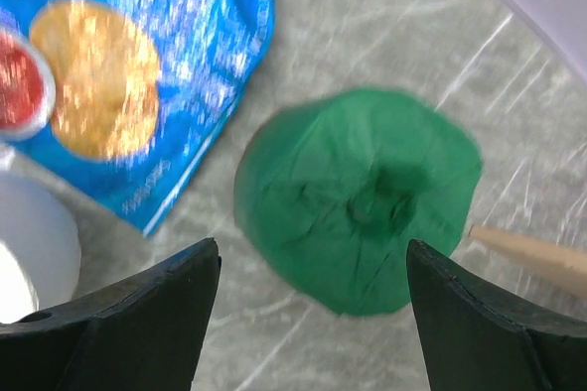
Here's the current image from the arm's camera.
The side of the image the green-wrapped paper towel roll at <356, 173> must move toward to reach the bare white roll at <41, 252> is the left.
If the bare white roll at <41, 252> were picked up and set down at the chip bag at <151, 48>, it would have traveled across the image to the right.
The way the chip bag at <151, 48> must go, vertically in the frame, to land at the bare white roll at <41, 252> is down.
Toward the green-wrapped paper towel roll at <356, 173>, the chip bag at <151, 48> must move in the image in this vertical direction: down.
